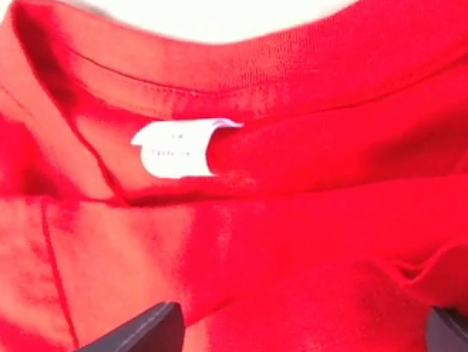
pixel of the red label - can't see any red label
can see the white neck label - yes
